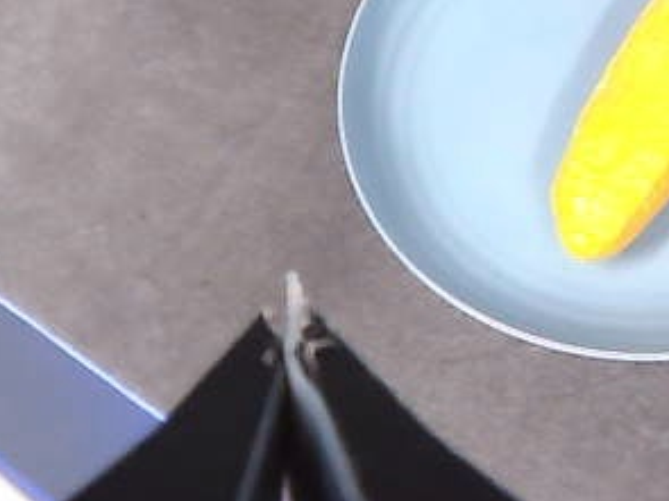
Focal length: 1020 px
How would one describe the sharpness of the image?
Somewhat soft and blurry
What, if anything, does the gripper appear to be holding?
The gripper does not appear to be holding anything.
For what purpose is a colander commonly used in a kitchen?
A colander is commonly used to drain water from food such as pasta or washed vegetables.
Work out how far the plate seen at (x=454, y=100) is from the camera's viewpoint. Use cm.
37.3
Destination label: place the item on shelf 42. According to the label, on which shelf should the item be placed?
Shelf 42
Estimate the camera's range to the spot at pixel (x=386, y=318). Use cm.
35.7
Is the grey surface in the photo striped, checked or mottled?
Mottled
camera to the spot at pixel (x=291, y=150) distance pls
Use cm.
39.3
